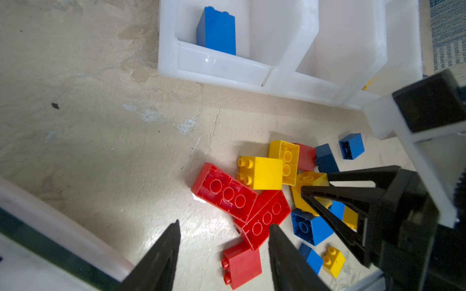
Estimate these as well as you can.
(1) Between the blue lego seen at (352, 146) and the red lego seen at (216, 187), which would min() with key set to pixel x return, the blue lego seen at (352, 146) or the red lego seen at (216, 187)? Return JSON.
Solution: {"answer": "the red lego"}
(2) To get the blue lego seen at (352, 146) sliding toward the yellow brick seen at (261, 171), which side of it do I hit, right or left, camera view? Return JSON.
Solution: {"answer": "right"}
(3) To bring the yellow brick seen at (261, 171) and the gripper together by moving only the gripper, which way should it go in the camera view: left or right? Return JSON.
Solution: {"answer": "right"}
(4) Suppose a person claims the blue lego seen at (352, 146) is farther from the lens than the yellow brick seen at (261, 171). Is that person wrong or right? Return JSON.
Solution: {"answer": "right"}
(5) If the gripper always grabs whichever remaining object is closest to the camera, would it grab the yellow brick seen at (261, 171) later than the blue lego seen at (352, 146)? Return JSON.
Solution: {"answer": "no"}
